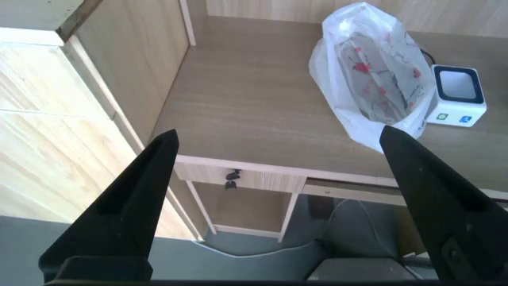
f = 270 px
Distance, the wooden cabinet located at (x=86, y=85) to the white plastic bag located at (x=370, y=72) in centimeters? 54 cm
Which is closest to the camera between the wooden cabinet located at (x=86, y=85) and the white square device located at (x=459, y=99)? The wooden cabinet
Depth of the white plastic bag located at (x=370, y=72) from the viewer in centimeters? 59 cm
